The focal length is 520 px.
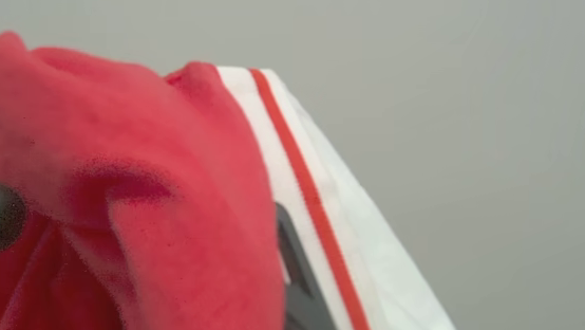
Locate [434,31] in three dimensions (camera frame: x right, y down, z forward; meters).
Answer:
(0.134, -0.127, 0.511)

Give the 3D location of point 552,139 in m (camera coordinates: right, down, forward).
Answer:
(0.250, -0.025, 0.518)

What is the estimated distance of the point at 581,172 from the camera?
20.52 inches

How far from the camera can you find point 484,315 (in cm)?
59.3

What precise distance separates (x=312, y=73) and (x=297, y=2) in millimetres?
72

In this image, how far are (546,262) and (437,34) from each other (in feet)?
0.872

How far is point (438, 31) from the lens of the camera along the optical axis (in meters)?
0.510

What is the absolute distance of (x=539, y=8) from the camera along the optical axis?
48.6cm

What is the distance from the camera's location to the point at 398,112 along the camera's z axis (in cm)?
54.2

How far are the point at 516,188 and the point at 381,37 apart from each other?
206 mm

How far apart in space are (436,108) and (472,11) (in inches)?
3.76

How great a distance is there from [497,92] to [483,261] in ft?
0.604

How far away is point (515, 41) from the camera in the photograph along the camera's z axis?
1.634 feet

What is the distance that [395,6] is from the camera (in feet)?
1.679

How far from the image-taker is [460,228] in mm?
567

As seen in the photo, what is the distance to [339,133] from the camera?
0.563 metres

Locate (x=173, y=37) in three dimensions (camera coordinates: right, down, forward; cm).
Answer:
(-13.2, -14.0, 57.1)
